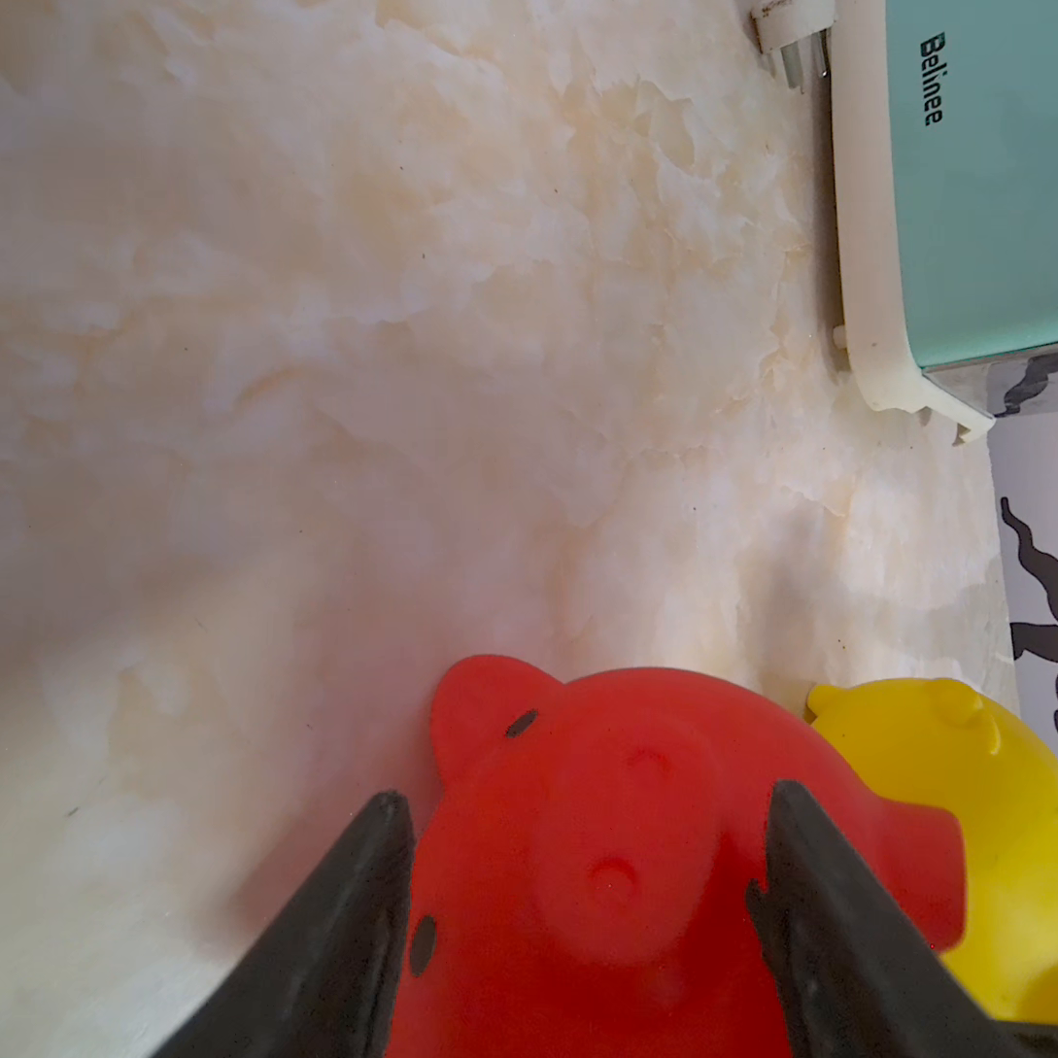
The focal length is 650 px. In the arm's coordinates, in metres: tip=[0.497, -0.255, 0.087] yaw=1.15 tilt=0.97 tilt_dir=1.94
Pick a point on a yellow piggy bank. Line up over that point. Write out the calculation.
Yellow piggy bank: at (931, 742)
Going straight down, the gripper lands at: (350, 740)
Error right in the picture ≈ 0.190 m
Error up in the picture ≈ -0.023 m
Picture right, in the arm's axes = (cos(yaw), sin(yaw)) = (cos(1.15), sin(1.15)) = (0.408, 0.913)
Picture up, in the arm's axes = (-sin(yaw), cos(yaw)) = (-0.913, 0.408)
Move = error right · picture right + error up · picture up = 0.190 · (0.408, 0.913) + (-0.023) · (-0.913, 0.408) = (0.099, 0.164) m
Target = tip + move = (0.497, -0.255) + (0.099, 0.164) = (0.596, -0.091) m
Distance to move = √(0.099² + 0.164²) = 0.192 m
Already lined up (within 0.02 m)? 0.192 ≥ 0.02, so no
